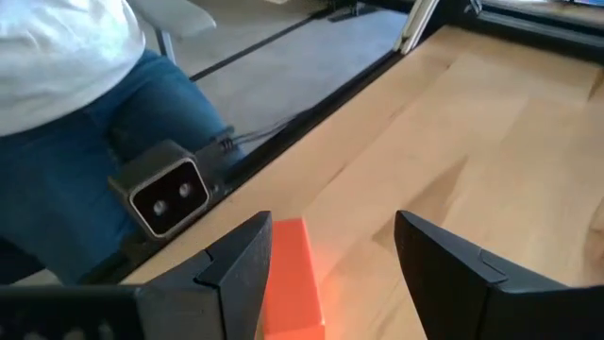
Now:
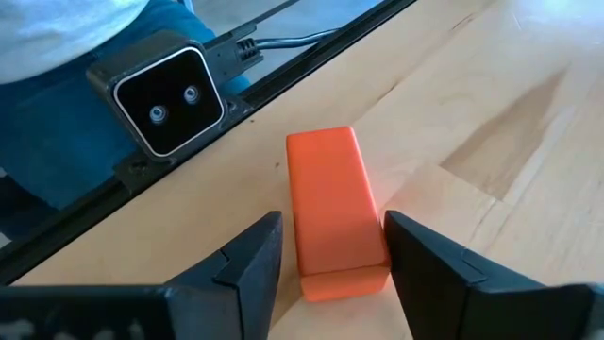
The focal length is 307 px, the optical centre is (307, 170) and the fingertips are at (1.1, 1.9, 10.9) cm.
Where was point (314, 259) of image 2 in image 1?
[276, 323]
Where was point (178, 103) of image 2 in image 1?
[174, 196]
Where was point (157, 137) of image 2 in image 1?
[157, 223]
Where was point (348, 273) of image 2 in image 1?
[299, 332]
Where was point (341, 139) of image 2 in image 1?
[296, 230]
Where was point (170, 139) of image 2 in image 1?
[167, 222]
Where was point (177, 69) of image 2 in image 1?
[175, 173]
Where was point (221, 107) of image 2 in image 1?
[206, 194]
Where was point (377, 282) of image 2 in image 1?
[320, 336]
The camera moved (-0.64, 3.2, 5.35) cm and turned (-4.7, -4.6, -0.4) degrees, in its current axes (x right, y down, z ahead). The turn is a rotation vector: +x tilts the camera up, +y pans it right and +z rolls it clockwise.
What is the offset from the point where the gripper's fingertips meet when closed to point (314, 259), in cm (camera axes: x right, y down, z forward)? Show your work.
Match in image 1: (276, 323)
Lens distortion: small, but there's too little parallax to triangulate reliably
Depth ≈ 9.7 cm
Right of the camera = (x − centre x) × depth / focal length = (314 − 307) × 9.7 / 307 = 0.2 cm
Down from the camera = (y − centre y) × depth / focal length = (259 − 170) × 9.7 / 307 = 2.8 cm
Offset = (right, down, depth) − fingertips = (0.2, 2.8, 9.7) − (1.1, 1.9, 10.9) = (-0.9, 0.9, -1.2) cm
Between the fingers? yes
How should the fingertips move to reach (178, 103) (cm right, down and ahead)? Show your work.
Match in image 1: (174, 196)
Lens distortion: small
Corrected for the turn = (174, 196) rotated by (4.7, 4.6, 0.4) degrees = (203, 170)
Shift in y = 170 − 103 = 67 px
Pixels from centre = 170 − 170 = 0 px
Depth = (focal length × move down − pixels from centre × move ahead) / shift = (307 × 3.2 − 0 × 5.35) / 67 = (982.4 − 0) / 67 = 982.4 / 67 = 14.7 cm
Right of the camera = (x − centre x) × depth / focal length = (178 − 307) × 14.7 / 307 = -6.2 cm
Down from the camera = (y − centre y) × depth / focal length = (103 − 170) × 14.7 / 307 = -3.2 cm
Offset = (right, down, depth) − fingertips = (-6.2, -3.2, 14.7) − (1.1, 1.9, 10.9) = (-7.3, -5.1, 3.8) cm
Between the fingers? no
